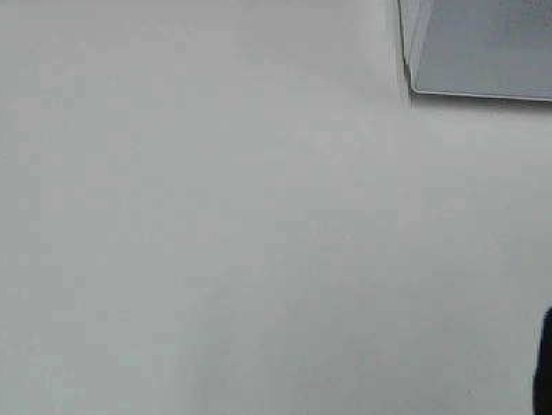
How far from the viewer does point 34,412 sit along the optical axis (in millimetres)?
359

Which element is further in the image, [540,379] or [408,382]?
[408,382]

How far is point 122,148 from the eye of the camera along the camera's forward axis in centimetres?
47.7

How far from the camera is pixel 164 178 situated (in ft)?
1.51

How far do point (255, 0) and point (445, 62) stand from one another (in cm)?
19.3

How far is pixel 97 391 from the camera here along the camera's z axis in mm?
367

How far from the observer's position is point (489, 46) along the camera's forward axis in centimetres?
46.0

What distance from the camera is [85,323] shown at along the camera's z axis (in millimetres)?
392

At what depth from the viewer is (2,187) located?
45.3 cm

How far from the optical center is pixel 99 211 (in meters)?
0.44

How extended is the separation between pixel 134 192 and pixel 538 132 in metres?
0.28

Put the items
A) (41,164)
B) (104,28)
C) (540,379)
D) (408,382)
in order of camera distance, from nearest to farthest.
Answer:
(540,379)
(408,382)
(41,164)
(104,28)

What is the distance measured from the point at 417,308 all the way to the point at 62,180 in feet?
0.80

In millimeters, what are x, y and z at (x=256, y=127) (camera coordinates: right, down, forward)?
(-14, -57, 492)

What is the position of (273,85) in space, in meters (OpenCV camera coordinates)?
(-0.002, -0.092, 0.519)

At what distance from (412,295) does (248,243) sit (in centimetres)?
10.4

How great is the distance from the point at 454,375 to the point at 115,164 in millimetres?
254

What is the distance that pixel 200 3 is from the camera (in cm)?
58.2

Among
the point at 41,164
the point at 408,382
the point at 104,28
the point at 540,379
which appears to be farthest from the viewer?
the point at 104,28

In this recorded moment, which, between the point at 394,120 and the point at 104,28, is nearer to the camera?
the point at 394,120

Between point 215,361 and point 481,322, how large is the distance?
15.2 centimetres

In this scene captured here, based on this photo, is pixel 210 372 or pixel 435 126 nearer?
pixel 210 372

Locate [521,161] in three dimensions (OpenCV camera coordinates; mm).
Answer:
(168, -32, 476)
